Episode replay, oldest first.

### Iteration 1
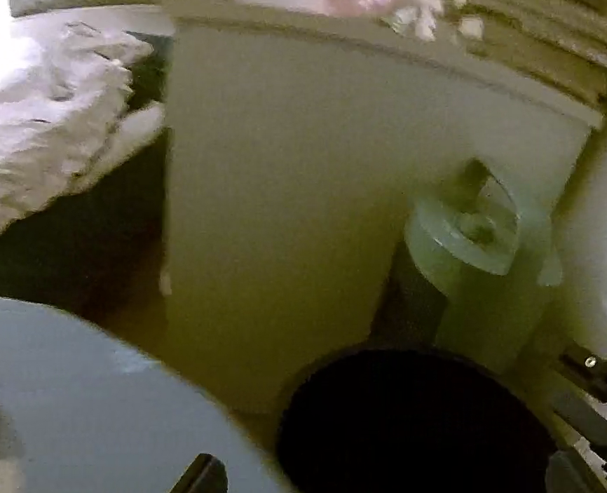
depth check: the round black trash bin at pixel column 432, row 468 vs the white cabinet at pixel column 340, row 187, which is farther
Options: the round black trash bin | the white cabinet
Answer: the white cabinet
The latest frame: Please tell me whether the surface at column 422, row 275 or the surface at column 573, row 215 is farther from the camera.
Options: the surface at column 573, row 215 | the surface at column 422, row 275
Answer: the surface at column 573, row 215
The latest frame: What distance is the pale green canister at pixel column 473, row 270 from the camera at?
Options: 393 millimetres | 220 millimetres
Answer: 393 millimetres

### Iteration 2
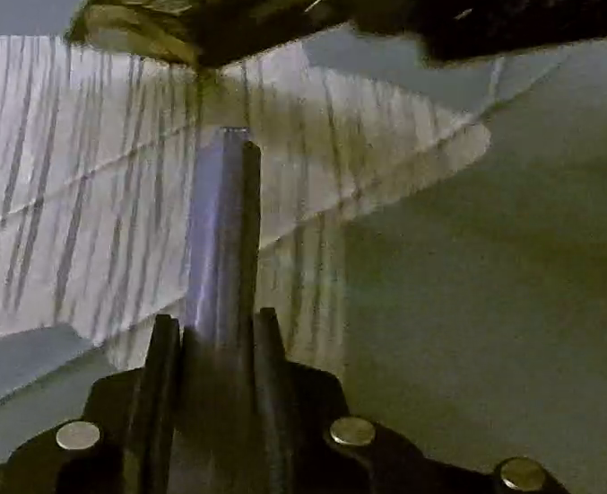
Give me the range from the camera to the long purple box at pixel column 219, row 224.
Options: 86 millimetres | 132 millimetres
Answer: 132 millimetres

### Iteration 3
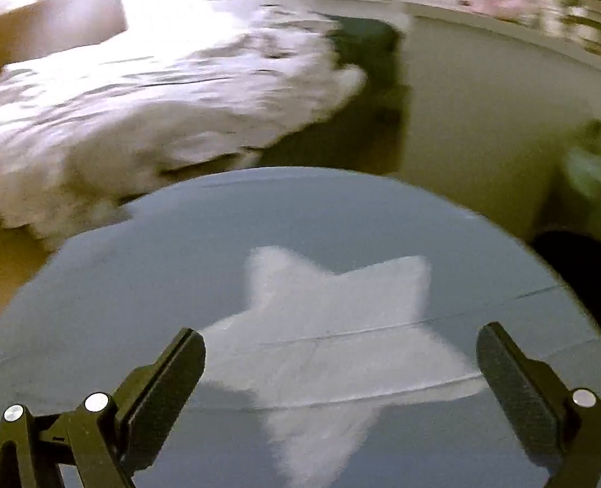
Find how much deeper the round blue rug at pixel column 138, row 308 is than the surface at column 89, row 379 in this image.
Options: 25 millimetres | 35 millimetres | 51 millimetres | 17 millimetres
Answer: 51 millimetres
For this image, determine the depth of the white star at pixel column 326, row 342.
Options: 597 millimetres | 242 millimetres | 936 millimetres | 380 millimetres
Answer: 242 millimetres
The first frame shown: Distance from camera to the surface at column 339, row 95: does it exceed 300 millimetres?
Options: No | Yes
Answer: Yes
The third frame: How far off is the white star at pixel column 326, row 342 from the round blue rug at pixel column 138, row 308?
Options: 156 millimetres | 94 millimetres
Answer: 156 millimetres
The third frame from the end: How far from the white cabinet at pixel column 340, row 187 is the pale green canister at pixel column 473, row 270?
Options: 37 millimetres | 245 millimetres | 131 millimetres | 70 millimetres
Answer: 245 millimetres
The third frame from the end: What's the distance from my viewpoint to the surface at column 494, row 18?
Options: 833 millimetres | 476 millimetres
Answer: 476 millimetres
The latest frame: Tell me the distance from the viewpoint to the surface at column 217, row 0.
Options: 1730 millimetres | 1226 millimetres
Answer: 1730 millimetres
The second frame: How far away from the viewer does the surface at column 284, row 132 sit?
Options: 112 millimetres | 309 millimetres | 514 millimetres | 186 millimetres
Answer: 186 millimetres
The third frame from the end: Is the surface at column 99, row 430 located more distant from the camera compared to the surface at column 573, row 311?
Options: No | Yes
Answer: No
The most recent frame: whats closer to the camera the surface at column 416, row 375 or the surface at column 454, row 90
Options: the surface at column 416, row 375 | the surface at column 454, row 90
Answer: the surface at column 416, row 375
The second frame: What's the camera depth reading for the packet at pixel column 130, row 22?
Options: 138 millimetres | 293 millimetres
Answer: 138 millimetres
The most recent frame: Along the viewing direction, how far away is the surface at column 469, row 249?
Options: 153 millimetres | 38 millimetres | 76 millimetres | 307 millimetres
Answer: 307 millimetres
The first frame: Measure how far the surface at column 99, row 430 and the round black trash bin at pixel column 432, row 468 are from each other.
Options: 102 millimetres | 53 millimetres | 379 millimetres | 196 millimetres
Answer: 379 millimetres
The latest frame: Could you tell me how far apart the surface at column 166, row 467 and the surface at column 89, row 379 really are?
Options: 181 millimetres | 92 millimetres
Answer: 92 millimetres
